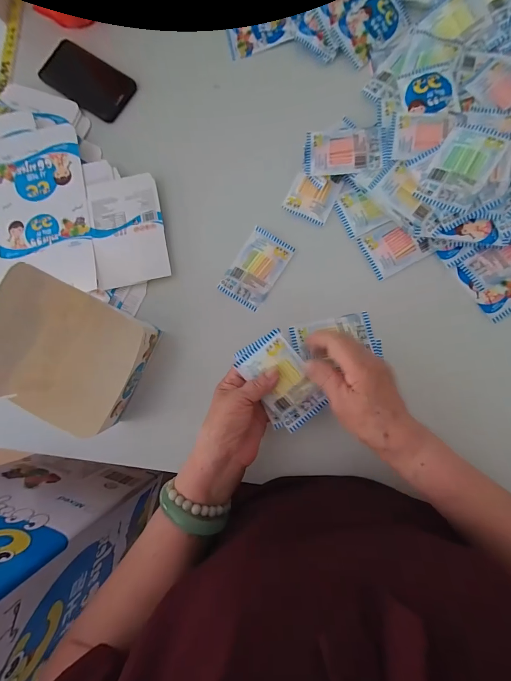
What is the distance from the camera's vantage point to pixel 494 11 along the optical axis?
394mm

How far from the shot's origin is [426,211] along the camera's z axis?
0.372 meters

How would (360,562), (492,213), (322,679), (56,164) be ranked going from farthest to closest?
(56,164)
(492,213)
(360,562)
(322,679)

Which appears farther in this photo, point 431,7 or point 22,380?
point 431,7

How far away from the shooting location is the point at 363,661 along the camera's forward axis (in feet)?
0.556

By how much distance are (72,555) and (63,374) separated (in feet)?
0.766

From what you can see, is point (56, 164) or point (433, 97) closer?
point (433, 97)

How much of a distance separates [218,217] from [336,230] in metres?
0.174

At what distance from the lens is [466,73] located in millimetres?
396

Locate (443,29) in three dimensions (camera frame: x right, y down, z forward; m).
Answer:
(0.251, -0.416, 0.408)

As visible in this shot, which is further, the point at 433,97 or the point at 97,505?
the point at 97,505

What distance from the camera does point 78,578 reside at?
418mm

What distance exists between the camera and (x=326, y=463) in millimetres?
382

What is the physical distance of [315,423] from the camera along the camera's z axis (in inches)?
15.49

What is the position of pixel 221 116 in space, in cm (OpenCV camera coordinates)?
(-5.0, -33.0, 44.8)

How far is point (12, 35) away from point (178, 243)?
0.471 meters

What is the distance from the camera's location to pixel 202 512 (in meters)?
0.300

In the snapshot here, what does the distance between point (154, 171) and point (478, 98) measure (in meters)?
0.435

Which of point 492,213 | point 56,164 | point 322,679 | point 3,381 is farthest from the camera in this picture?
point 56,164

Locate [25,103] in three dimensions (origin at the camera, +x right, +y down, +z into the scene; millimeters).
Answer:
(-362, -372, 479)

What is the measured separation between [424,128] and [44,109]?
556 mm

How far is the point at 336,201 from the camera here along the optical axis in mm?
415

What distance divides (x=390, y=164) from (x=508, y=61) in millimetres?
210
